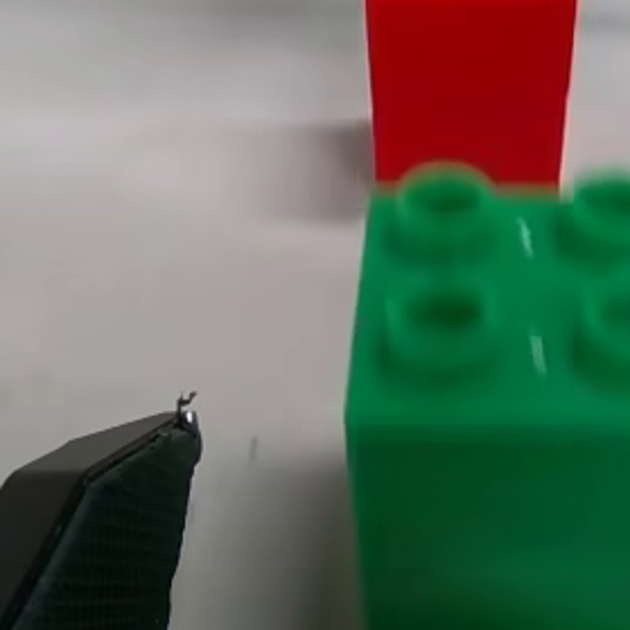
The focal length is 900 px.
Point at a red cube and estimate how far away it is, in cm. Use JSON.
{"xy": [470, 39], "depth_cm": 13.0}
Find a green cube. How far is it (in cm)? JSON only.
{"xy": [538, 441], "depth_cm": 7.1}
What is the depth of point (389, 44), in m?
0.130
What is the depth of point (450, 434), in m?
0.070
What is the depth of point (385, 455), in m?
0.072
